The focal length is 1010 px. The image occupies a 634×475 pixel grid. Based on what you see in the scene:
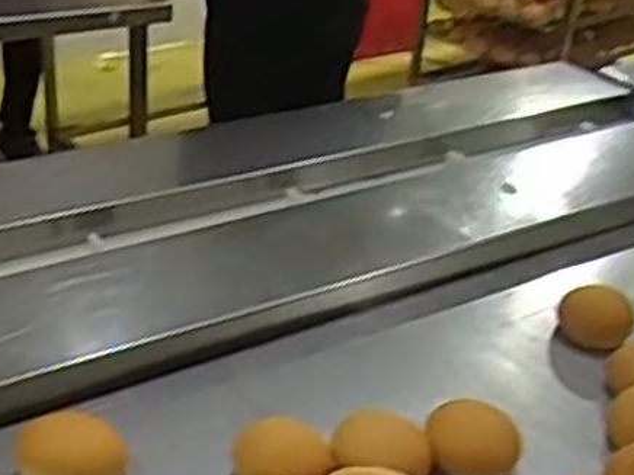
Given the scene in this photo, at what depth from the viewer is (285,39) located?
83.44 inches

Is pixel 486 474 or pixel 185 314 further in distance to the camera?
pixel 185 314

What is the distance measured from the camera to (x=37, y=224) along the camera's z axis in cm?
113.2

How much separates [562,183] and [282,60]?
2.404 feet

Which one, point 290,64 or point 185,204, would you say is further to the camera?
point 290,64

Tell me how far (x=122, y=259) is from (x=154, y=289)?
0.170 ft

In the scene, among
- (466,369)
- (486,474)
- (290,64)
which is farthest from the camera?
(290,64)

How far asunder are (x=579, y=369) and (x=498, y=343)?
0.381 ft

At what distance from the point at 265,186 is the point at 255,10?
2.995 ft

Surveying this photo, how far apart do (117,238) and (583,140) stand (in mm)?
775

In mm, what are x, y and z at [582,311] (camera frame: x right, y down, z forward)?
(275, 78, 1057)

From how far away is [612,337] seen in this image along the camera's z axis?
1.045 m

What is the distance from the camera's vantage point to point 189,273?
1199 mm

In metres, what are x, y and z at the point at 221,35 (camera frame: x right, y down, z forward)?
(-0.195, -0.408, 2.101)

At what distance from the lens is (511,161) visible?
172.9cm

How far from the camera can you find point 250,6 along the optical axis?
2.068 meters

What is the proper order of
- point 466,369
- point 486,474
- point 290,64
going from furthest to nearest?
point 290,64 → point 466,369 → point 486,474

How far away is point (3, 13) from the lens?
215.6cm

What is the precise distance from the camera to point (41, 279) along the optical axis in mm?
1112

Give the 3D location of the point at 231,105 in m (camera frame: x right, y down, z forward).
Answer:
(-0.180, -0.276, 2.160)

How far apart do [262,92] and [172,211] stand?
3.273 feet

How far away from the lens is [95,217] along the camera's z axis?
3.827ft

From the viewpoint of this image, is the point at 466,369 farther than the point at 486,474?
Yes
